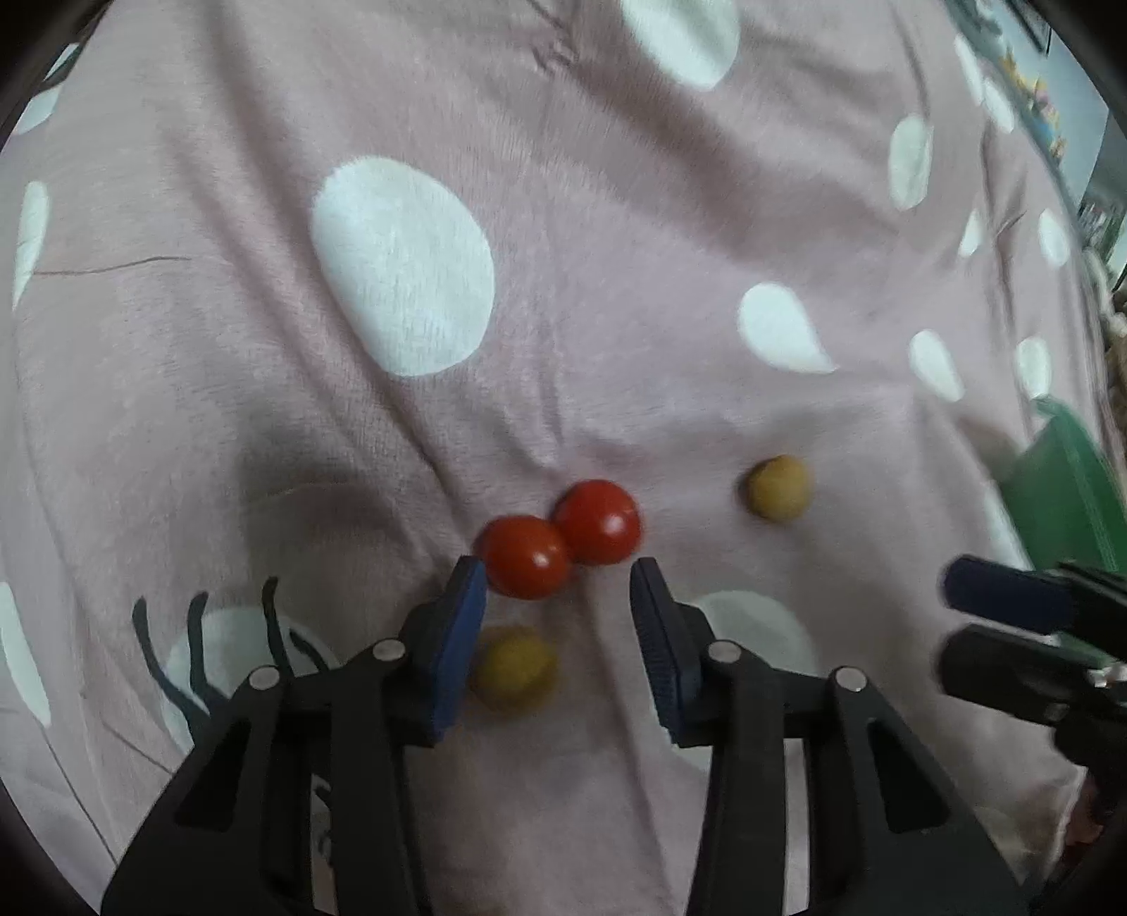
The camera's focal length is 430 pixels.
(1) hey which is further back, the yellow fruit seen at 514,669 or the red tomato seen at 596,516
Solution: The red tomato
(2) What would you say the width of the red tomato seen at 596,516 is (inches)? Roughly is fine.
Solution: Approximately 1 in
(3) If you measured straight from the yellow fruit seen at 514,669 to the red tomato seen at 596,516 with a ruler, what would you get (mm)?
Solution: Approximately 57 mm
